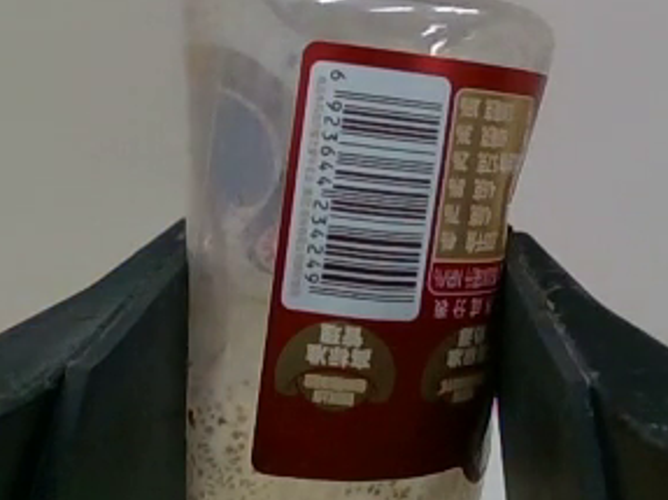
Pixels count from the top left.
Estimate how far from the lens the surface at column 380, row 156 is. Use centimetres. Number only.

11.1

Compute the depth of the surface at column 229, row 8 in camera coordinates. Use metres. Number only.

0.116

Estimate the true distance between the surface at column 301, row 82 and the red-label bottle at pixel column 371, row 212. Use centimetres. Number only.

1.8

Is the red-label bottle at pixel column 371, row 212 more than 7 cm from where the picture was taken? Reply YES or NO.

YES.

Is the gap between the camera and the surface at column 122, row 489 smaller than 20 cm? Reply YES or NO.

YES.

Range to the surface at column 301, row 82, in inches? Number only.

4.3

